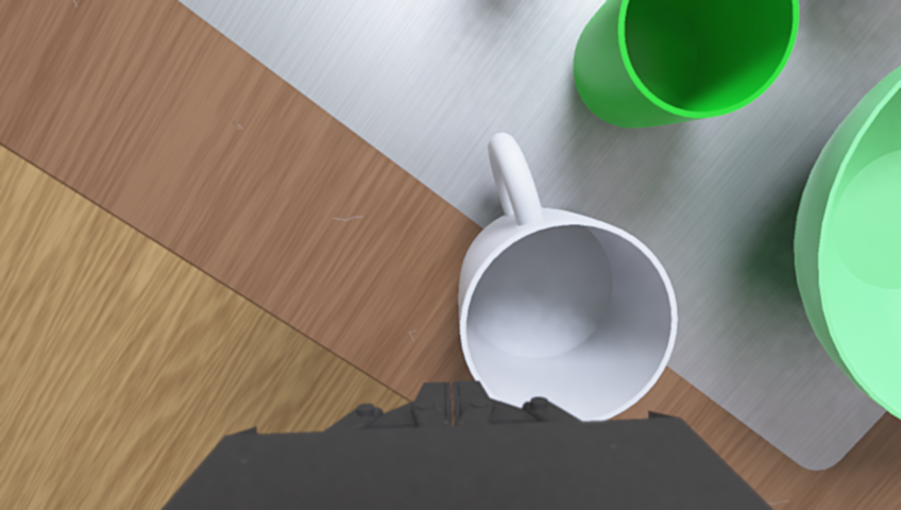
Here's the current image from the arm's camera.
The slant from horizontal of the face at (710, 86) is 89 deg.
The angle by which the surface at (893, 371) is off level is 50 deg.
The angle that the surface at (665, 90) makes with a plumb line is 90 deg.
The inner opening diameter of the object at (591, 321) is 73 millimetres.
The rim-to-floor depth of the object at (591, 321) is 60 millimetres.
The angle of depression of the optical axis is 80 deg.
